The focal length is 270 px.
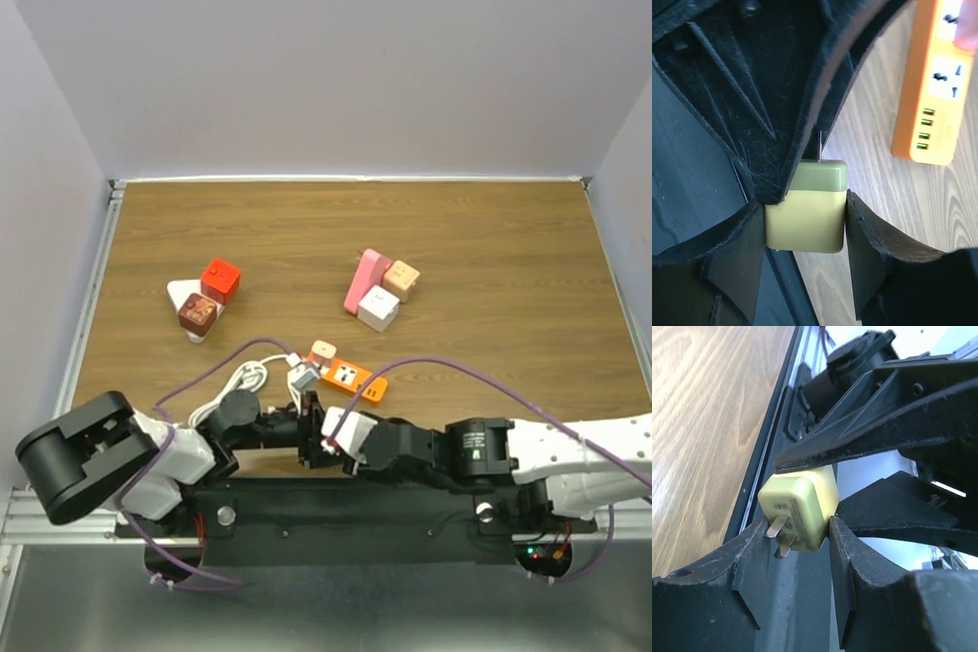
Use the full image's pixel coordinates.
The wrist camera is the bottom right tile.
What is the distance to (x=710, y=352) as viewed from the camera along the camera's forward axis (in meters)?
0.295

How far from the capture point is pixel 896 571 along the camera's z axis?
74mm

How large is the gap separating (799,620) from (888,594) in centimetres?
23.3

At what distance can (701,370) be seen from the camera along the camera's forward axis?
0.900 ft

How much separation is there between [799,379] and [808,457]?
34.7cm

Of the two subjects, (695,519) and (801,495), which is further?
(695,519)

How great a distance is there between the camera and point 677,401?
0.774 ft

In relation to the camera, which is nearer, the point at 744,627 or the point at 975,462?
the point at 744,627

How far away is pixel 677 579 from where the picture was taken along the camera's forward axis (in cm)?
6.5

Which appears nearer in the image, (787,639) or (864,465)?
(787,639)

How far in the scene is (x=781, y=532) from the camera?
13.9 cm

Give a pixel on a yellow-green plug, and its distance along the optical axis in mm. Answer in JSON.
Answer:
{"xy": [799, 508], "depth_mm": 125}

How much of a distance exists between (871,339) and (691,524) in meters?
0.295

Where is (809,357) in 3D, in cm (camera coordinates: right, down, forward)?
(-1.0, -25.8, 52.3)

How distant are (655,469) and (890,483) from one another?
17.1cm

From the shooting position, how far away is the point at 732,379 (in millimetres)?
308

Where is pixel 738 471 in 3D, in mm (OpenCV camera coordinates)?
(-76, -17, 262)

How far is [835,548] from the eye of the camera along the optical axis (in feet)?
0.345
